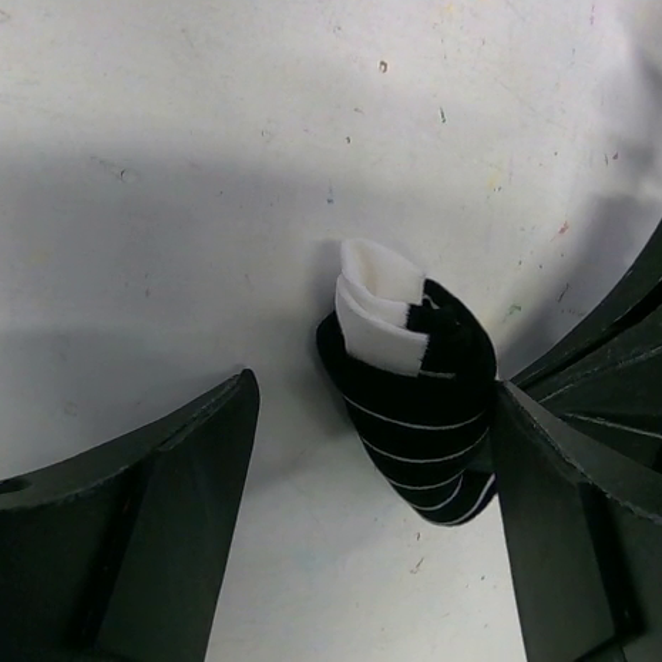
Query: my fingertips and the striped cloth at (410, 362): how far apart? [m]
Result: 0.014 m
